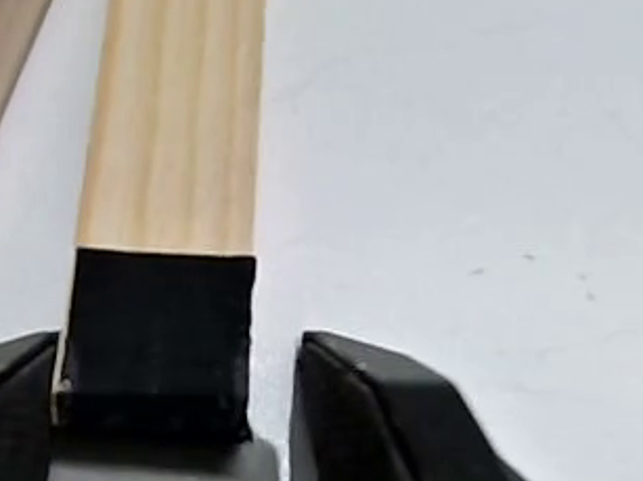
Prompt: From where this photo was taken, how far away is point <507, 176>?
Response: 0.129 meters

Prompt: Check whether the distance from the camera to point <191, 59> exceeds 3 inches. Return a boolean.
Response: True

